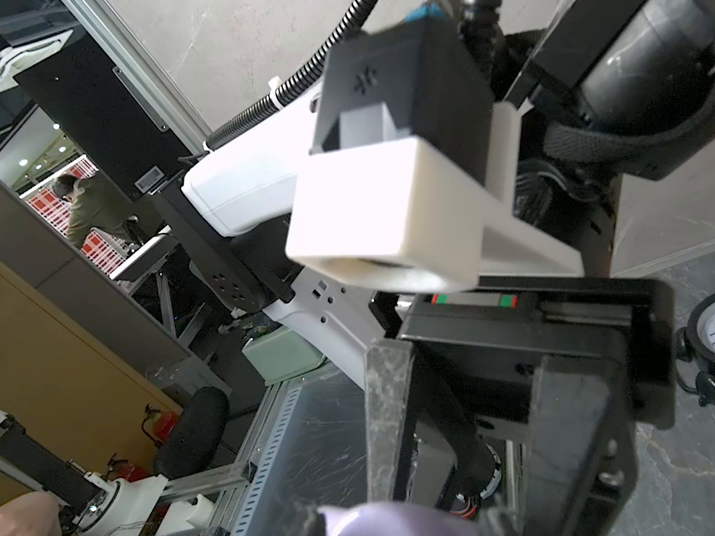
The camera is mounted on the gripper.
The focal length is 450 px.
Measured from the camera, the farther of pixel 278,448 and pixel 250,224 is pixel 278,448.
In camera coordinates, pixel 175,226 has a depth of thirty-seven centimetres.
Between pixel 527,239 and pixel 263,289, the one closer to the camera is pixel 527,239.
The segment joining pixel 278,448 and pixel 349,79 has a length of eighty-four centimetres.
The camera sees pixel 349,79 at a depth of nine centimetres.
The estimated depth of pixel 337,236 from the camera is eight centimetres.
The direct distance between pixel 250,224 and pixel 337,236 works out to twenty-eight centimetres.
